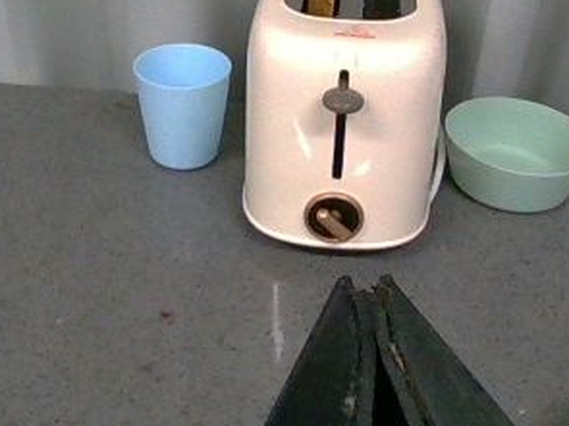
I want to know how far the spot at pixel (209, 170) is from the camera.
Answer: 0.634 metres.
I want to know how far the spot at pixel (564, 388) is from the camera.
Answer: 0.458 metres.
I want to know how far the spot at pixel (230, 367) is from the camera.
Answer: 0.462 metres.
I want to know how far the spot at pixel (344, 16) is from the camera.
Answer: 0.492 metres.
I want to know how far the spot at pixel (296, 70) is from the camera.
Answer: 0.456 metres.
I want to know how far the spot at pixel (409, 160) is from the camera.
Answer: 0.491 metres.
